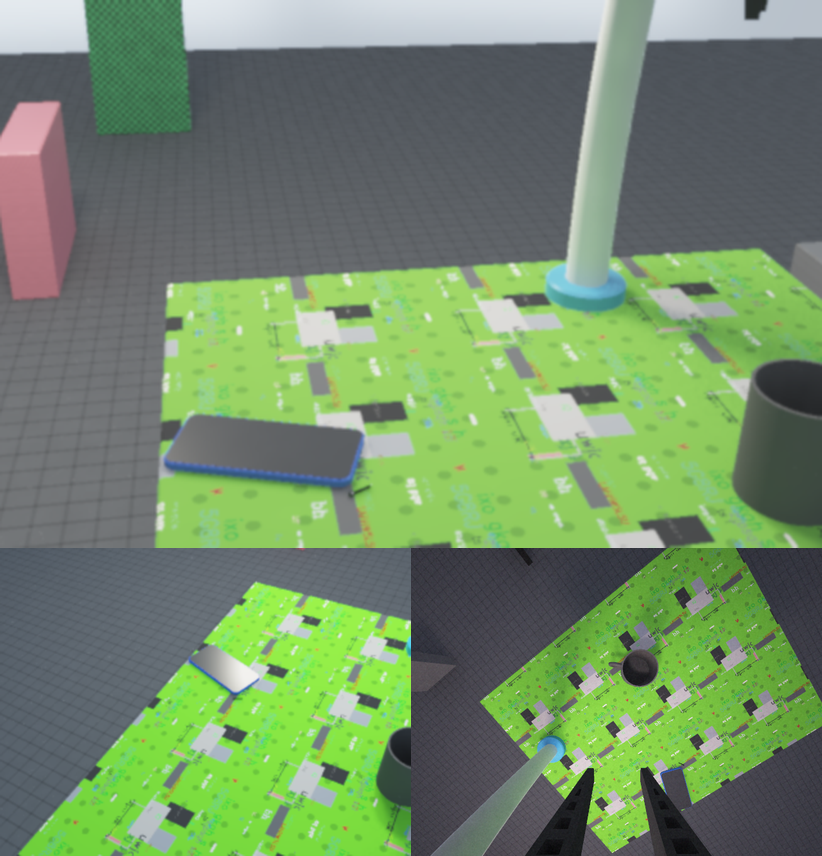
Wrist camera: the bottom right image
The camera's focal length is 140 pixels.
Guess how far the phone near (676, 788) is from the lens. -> 49.7 centimetres
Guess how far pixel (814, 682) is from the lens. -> 110.3 centimetres
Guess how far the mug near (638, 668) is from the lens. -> 44.4 centimetres
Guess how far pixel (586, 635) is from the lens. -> 43.5 centimetres
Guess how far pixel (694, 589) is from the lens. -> 41.4 centimetres
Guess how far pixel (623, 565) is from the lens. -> 100.1 centimetres
